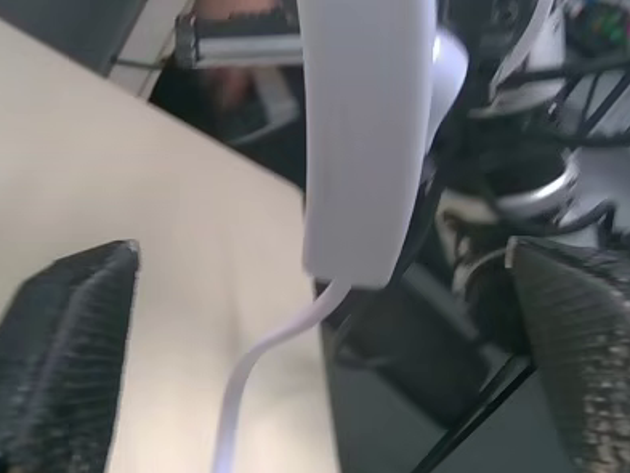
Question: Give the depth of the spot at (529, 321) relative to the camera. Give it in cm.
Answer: It's 9.7 cm away.

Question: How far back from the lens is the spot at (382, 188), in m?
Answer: Depth: 0.081 m.

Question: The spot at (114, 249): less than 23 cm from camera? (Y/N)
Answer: Y

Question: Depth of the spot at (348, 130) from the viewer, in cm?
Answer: Approximately 7.7 cm.

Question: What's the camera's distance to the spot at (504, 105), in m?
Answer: Looks like 0.257 m.

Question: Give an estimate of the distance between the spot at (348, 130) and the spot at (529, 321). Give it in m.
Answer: Straight line: 0.043 m.

